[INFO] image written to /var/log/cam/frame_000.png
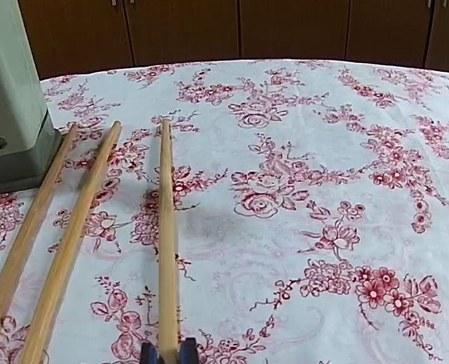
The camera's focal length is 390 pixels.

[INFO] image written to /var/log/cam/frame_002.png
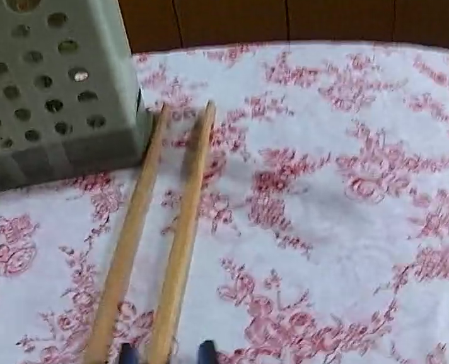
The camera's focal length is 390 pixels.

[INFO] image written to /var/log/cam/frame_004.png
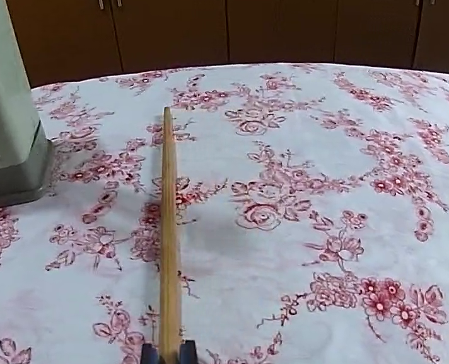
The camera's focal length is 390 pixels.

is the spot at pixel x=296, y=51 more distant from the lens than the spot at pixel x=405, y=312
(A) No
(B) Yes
(B)
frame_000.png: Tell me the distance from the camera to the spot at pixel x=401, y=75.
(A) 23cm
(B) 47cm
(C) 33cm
(C)
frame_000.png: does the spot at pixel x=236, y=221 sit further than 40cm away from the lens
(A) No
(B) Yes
(A)
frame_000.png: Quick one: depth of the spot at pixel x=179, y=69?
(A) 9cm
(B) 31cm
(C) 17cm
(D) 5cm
(B)
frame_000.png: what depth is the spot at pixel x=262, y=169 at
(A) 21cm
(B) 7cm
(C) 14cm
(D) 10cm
(A)
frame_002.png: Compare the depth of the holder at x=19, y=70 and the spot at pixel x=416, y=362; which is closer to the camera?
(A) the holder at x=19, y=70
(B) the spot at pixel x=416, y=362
(B)
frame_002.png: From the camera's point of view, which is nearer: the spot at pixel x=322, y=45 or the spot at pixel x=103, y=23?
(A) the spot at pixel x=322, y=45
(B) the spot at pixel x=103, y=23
(B)
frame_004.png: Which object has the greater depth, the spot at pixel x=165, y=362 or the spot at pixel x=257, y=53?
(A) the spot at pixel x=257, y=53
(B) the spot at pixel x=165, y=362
(A)
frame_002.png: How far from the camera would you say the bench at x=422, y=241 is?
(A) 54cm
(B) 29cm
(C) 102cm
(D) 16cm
(D)
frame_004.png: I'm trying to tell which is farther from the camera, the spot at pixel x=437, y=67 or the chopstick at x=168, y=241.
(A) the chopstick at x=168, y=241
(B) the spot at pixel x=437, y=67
(B)
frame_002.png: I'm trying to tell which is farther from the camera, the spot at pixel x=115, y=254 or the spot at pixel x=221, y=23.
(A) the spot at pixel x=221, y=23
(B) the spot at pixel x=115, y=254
(A)
